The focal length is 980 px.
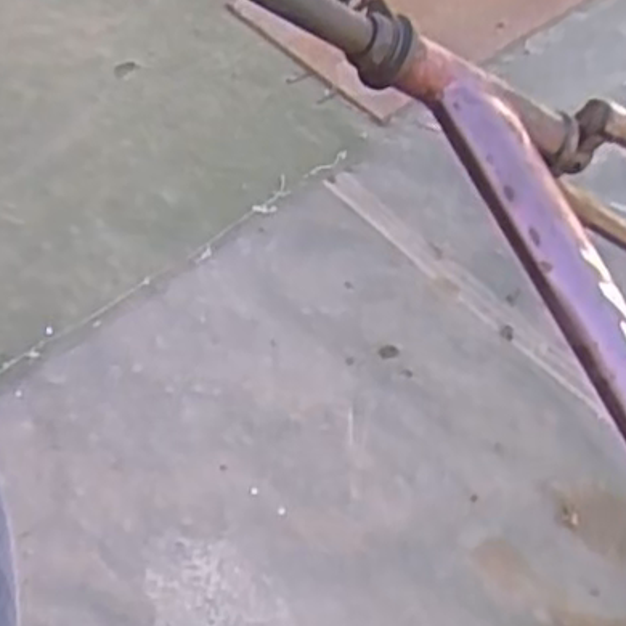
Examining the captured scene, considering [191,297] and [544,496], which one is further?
[191,297]

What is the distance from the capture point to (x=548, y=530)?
0.76 metres

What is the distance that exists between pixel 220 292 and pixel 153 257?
74mm

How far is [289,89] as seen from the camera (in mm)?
1024

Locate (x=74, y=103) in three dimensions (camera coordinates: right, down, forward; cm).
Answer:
(-25.1, -22.0, 101.2)

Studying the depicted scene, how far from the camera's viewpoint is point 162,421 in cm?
80.5

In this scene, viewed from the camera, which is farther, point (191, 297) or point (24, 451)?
point (191, 297)

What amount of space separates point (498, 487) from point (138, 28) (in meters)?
0.64

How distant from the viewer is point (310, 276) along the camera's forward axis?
888 mm

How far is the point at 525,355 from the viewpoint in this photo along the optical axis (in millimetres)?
852

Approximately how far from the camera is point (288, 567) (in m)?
0.74

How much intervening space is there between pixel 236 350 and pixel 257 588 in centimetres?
21.3

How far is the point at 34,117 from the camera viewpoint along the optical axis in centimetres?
99.3

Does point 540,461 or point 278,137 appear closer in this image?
point 540,461

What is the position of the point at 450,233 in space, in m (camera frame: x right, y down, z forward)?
(0.125, -0.073, 0.917)

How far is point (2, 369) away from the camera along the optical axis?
2.718ft

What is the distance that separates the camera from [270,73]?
1042 millimetres

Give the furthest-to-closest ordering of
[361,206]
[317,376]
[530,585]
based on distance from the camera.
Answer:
1. [361,206]
2. [317,376]
3. [530,585]

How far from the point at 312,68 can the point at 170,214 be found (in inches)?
9.38

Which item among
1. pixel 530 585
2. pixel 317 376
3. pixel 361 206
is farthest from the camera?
pixel 361 206

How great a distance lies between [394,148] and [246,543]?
1.387 ft

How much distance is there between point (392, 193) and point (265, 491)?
0.33 metres

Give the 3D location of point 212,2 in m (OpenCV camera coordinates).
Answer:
(-0.115, -0.352, 1.104)
